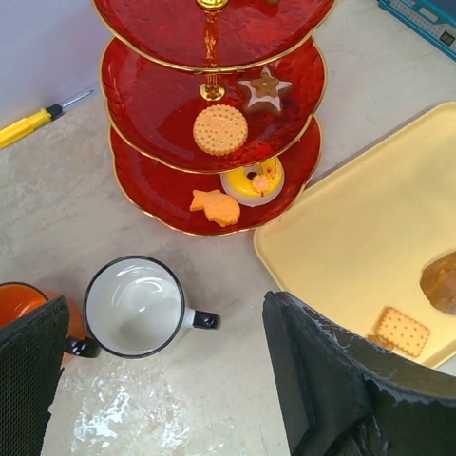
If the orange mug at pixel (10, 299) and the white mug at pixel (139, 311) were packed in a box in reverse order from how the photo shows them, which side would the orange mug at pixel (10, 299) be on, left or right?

right

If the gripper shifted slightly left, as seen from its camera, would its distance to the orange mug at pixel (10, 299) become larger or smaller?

smaller

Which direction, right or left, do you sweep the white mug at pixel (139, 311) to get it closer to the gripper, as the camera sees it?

right

